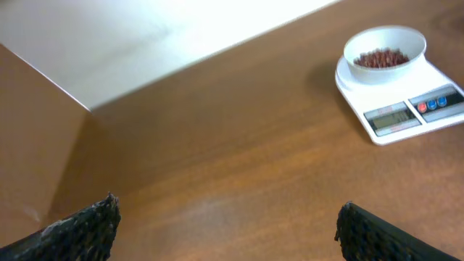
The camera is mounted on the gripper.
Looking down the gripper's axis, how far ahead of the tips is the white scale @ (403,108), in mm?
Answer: about 298 mm
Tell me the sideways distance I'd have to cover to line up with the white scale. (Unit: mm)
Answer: right 287 mm
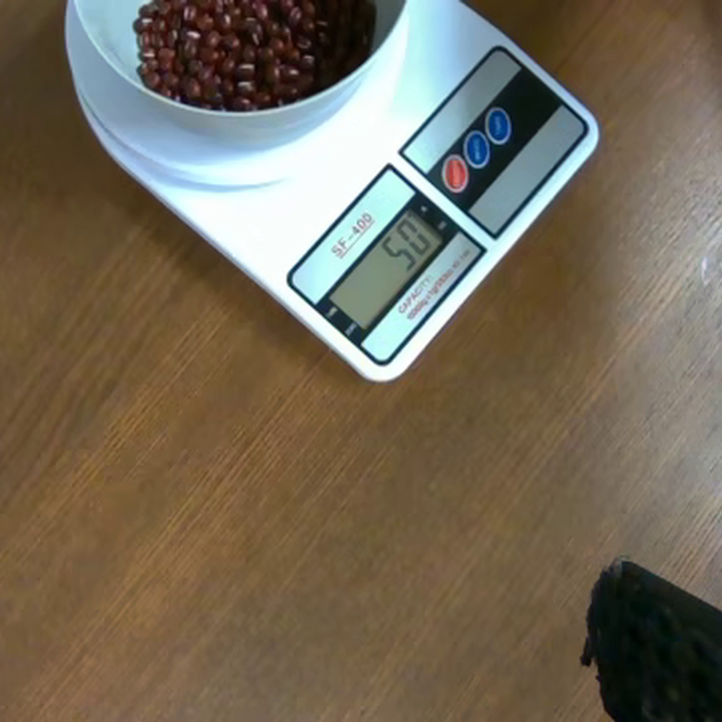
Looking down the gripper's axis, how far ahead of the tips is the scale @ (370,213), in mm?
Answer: about 205 mm
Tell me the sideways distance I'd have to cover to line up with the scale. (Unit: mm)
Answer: right 31 mm
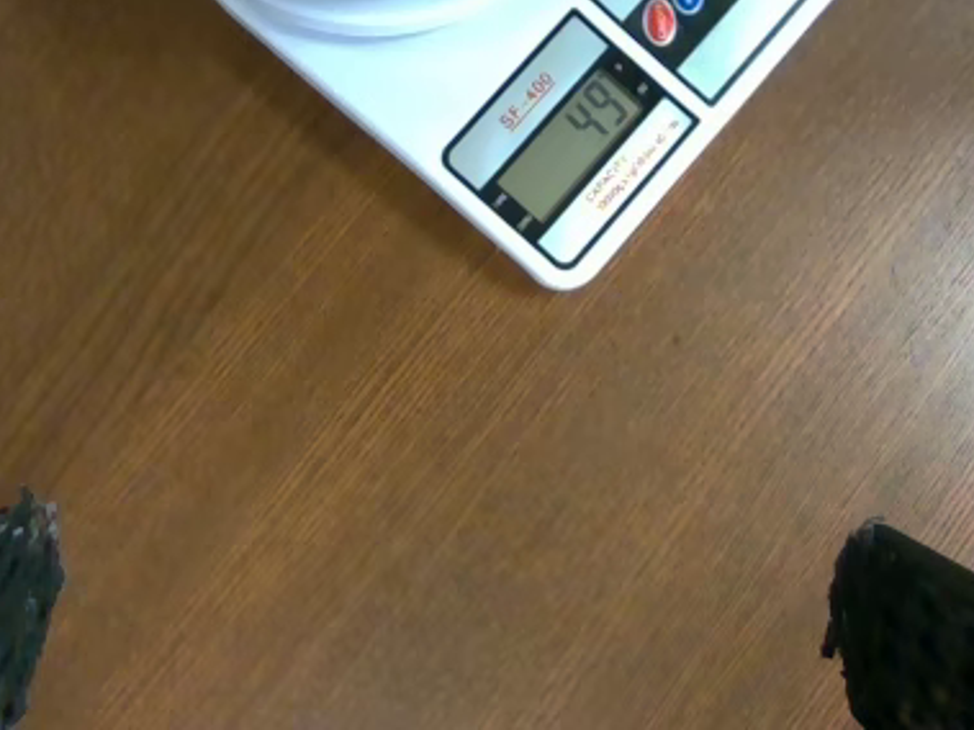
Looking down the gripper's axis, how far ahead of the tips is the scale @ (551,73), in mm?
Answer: about 203 mm
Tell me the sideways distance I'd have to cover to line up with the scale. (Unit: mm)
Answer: right 31 mm
